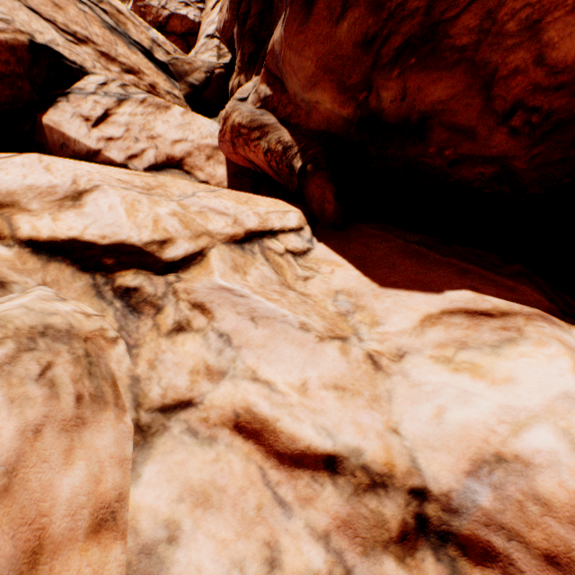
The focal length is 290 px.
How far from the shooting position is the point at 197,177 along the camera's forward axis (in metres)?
11.3

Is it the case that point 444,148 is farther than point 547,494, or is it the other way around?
point 444,148

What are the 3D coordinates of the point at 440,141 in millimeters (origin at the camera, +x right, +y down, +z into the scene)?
(3184, -3035, 5977)

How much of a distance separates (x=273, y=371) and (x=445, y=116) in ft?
19.0

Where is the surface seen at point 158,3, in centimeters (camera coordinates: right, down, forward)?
(-1232, -2717, 2747)

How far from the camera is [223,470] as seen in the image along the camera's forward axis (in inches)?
157

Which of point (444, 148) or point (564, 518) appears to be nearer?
point (564, 518)

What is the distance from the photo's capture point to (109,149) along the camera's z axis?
37.3 ft

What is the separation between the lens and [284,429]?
13.7 feet

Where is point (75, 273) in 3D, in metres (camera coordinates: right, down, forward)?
(-4.49, -0.30, 6.10)

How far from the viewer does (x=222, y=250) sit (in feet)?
22.5

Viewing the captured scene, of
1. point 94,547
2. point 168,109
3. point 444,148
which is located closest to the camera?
point 94,547

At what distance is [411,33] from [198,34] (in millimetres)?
31786

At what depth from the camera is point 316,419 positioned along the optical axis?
165 inches

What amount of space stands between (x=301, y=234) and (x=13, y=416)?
256 inches

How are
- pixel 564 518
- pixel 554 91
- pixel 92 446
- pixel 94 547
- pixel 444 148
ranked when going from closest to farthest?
pixel 564 518
pixel 94 547
pixel 92 446
pixel 554 91
pixel 444 148

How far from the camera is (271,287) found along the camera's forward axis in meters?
6.58

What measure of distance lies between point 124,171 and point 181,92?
556 inches

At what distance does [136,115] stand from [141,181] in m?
5.98

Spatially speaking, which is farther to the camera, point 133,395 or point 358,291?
point 358,291

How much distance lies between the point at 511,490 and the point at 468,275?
3240 mm

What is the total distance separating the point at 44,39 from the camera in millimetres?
12102

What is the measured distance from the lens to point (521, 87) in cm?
447
